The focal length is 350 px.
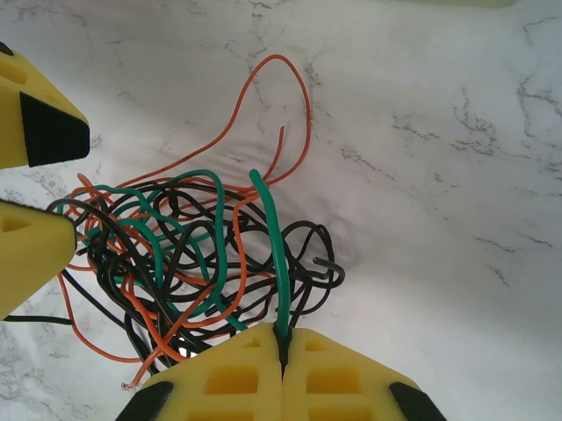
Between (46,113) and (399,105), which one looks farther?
(399,105)

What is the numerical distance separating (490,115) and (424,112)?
2.8 cm

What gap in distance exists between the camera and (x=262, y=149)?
0.626 feet

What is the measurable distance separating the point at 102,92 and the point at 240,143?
114mm

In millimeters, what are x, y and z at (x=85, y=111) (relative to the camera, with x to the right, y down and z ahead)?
(-135, -70, 237)

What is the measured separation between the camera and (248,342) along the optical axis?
8.0cm

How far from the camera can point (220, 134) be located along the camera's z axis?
0.658ft

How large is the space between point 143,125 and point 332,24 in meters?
0.129

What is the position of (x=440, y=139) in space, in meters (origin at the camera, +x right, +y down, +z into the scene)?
(0.075, -0.035, 0.162)

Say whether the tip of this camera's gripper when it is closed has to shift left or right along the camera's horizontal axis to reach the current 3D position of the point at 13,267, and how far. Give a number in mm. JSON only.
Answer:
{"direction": "left", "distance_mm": 60}

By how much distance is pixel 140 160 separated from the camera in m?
0.217

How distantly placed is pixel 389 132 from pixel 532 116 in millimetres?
61

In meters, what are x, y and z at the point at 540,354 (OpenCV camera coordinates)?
(0.106, 0.058, 0.141)

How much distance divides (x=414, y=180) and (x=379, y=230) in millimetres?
29

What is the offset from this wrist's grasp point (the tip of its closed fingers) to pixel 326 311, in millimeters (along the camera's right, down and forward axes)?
(22, 13, 77)

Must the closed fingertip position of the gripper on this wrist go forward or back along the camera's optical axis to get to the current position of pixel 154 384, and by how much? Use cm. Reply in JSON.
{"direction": "back", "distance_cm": 3.0}

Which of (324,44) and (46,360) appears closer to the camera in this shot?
(324,44)

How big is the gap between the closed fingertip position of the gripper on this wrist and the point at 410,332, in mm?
89

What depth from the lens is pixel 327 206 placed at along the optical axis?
0.577ft

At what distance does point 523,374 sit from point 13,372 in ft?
0.969

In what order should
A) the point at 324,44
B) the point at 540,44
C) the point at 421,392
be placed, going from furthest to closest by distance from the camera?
the point at 324,44 > the point at 540,44 > the point at 421,392

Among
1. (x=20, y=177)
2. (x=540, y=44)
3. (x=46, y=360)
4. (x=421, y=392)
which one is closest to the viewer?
(x=421, y=392)

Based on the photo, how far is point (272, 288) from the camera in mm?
177

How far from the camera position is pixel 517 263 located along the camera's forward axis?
0.147 metres

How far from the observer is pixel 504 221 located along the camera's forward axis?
0.493 feet

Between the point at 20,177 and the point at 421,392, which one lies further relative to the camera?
the point at 20,177

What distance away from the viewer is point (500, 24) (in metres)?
0.160
